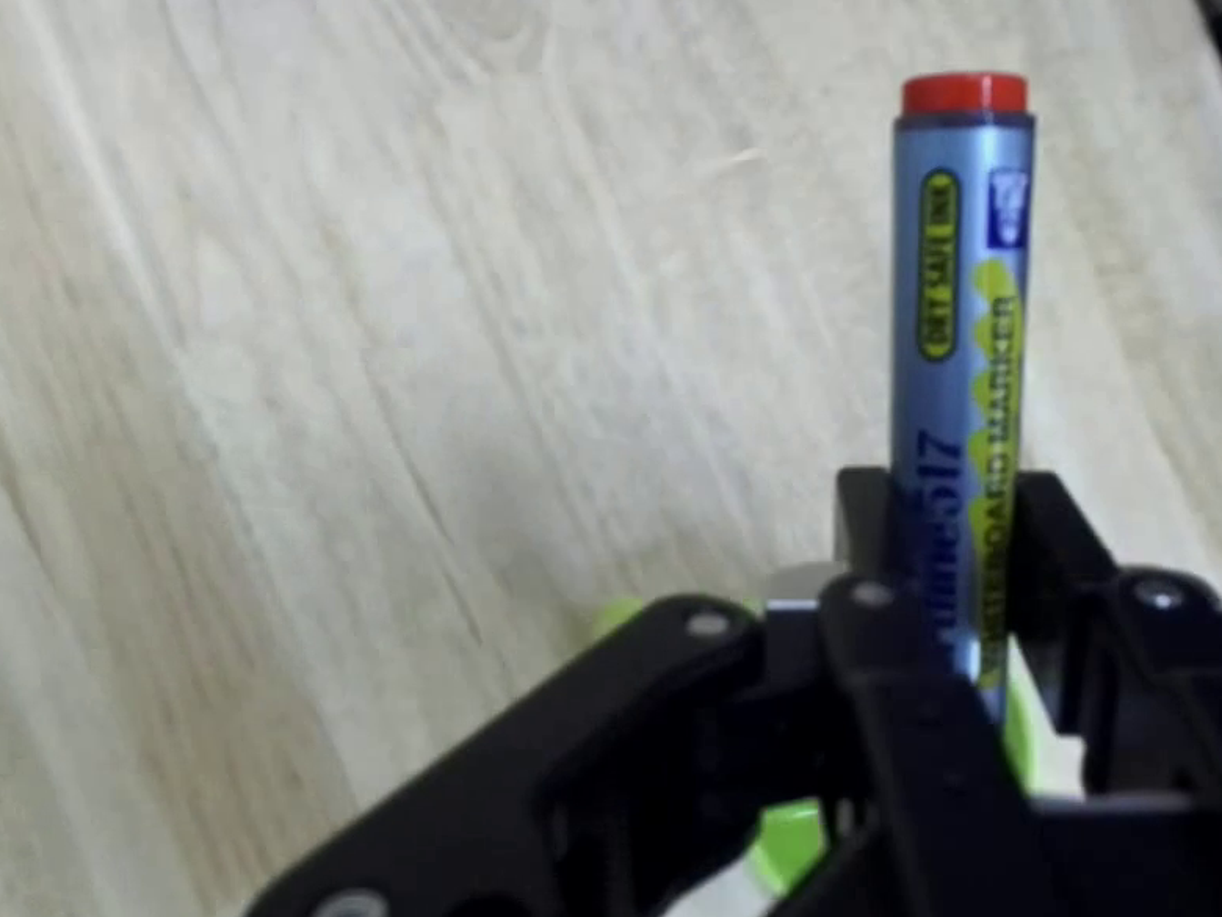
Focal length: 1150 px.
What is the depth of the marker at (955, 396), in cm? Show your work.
Actual size ≈ 1.7 cm
Edges: (892, 396), (1022, 398)
Size in the image = √((1022 − 892)² + (398 − 396)²) = 130 px
Distance = focal length × actual size ÷ size in the image = 1150 × 1.7 ÷ 130 = 15.0 cm
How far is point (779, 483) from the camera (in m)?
0.395
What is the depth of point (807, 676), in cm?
12.1
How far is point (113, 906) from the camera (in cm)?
33.7
